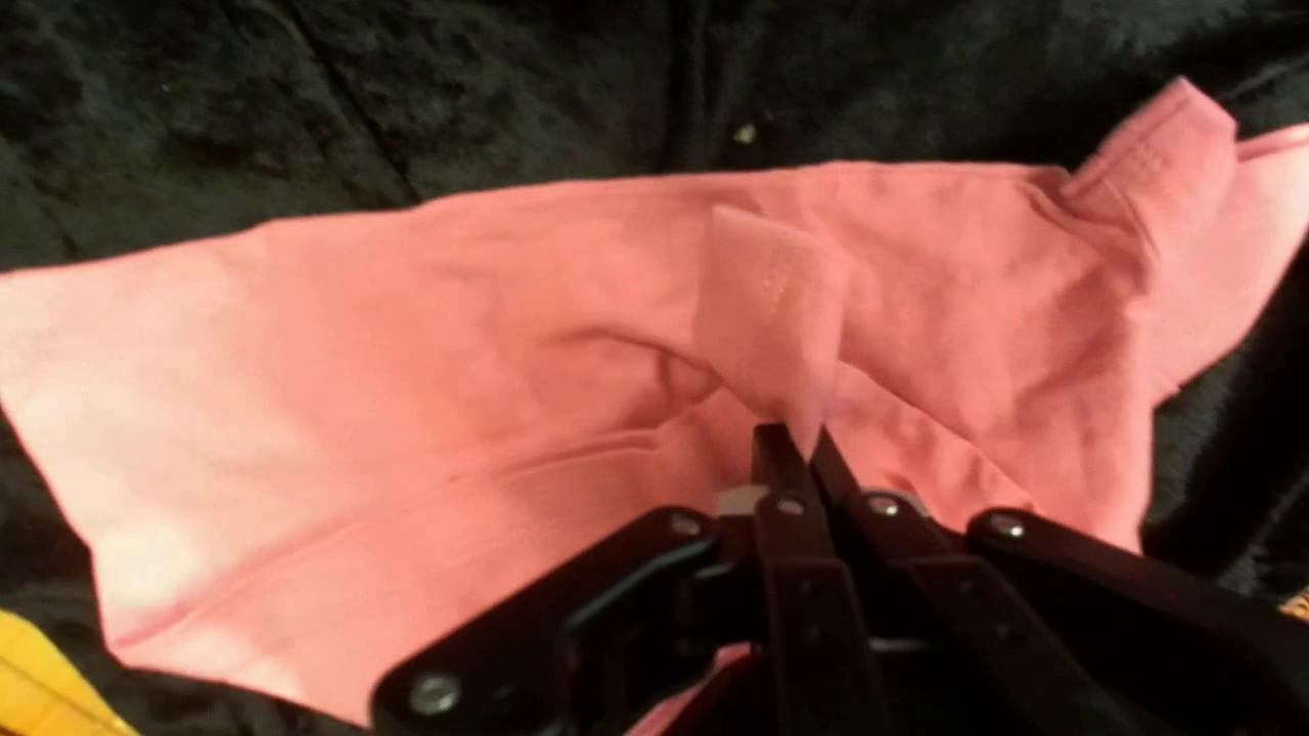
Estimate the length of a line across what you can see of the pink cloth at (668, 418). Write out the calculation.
Real size ≈ 29.7 cm
Endpoints: (62, 512), (1250, 328)
Size in pixels = √((1250 − 62)² + (512 − 328)²) = 1202 px
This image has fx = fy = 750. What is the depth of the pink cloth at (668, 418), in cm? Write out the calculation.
Distance from the camera = focal length × real size ÷ size in pixels = 750 × 29.7 ÷ 1202 = 18.5 cm
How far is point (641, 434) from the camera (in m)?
0.191
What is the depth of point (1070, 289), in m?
0.177
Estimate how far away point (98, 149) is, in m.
0.177
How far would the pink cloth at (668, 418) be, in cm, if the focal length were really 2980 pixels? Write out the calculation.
Distance from the camera = focal length × real size ÷ size in pixels = 2980 × 29.7 ÷ 1202 = 73.6 cm
